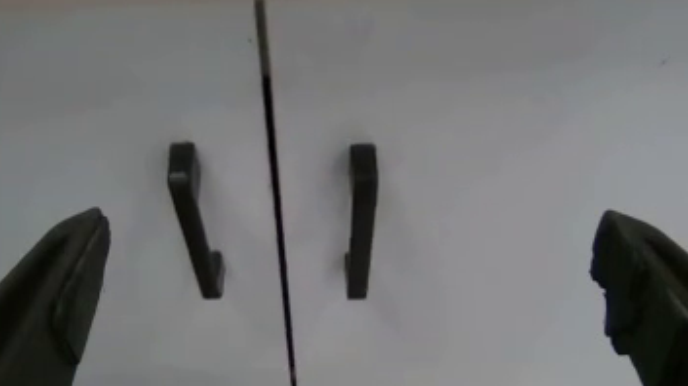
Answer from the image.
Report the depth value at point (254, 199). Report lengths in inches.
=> Approximately 12.0 inches.
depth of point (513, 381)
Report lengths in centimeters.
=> Approximately 46.3 centimeters.
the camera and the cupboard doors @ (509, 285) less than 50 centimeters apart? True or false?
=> True.
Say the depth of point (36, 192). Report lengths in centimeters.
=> Approximately 29.3 centimeters.
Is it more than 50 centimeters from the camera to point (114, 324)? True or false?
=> False.
